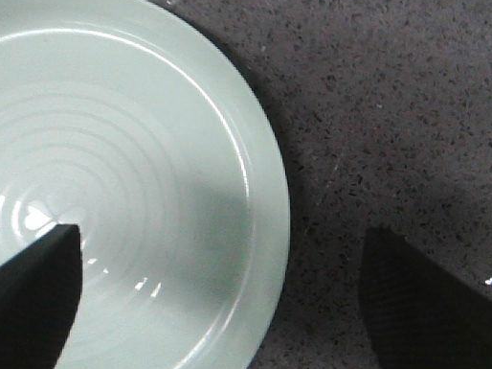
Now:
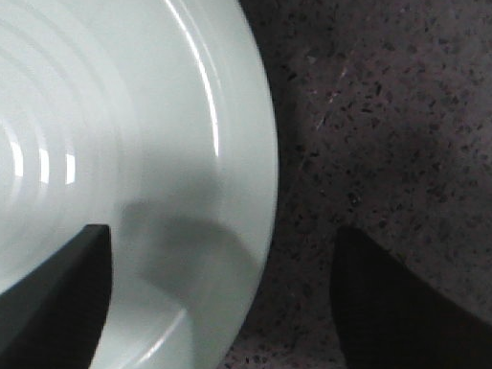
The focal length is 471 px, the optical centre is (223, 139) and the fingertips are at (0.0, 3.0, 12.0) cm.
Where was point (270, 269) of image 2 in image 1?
[282, 309]
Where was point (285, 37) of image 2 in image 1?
[296, 142]
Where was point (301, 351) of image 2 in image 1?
out of view
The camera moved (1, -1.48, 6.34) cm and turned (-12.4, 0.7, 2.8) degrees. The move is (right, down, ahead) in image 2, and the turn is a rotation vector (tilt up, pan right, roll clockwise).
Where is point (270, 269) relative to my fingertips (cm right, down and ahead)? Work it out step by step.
In image 1: (282, 309)
Lens distortion: small
With the camera's turn undone = (282, 309) rotated by (12.4, -0.7, -2.8) degrees = (279, 198)
Disparity in y = 198 − 269 = -71 px
Pixels from centre = 198 − 139 = 59 px
Depth = (focal length × move down − pixels from centre × move ahead) / disparity = (471 × (-1.48) − 59 × 6.34) / (-71) = (-697.08 − 374.06) / (-71) = -1071.14 / (-71) = 15.1 cm
Right of the camera = (x − centre x) × depth / focal length = (270 − 223) × 15.1 / 471 = 1.5 cm
Down from the camera = (y − centre y) × depth / focal length = (269 − 139) × 15.1 / 471 = 4.2 cm
From the fingertips = (right, down, depth) − fingertips = (1.5, 4.2, 15.1) − (0.0, 3.0, 12.0) = (1.5, 1.2, 3.1) cm
Between the fingers? no
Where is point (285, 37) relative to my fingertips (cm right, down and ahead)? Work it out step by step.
In image 1: (296, 142)
Lens distortion: small
With the camera's turn undone = (296, 142) rotated by (12.4, -0.7, -2.8) degrees = (289, 35)
Disparity in x = 289 − 285 = 4 px, too small to triangulate
Depth by eye ≈ 14.1 cm
Right of the camera = (x − centre x) × depth / focal length = (285 − 223) × 14.1 / 471 = 1.9 cm
Down from the camera = (y − centre y) × depth / focal length = (37 − 139) × 14.1 / 471 = -3.1 cm
From the fingertips = (right, down, depth) − fingertips = (1.9, -3.1, 14.1) − (0.0, 3.0, 12.0) = (1.9, -6.1, 2.1) cm
Between the fingers? no
